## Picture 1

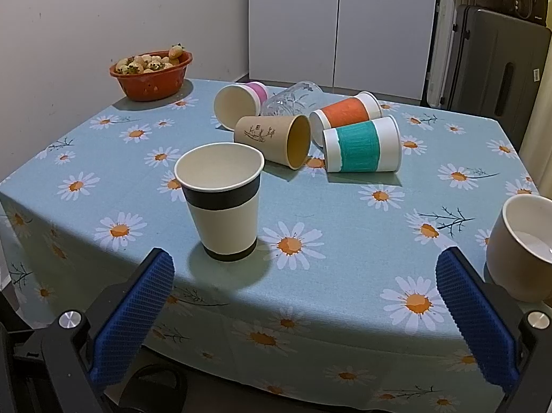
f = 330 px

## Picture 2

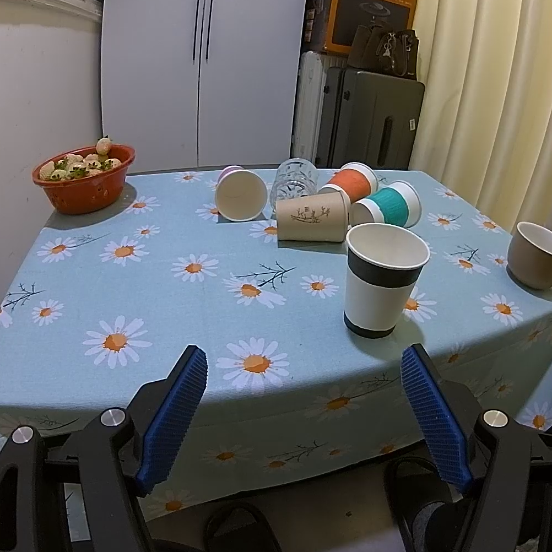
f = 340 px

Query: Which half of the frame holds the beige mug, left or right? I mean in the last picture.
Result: right
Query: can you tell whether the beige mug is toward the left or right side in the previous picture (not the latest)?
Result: right
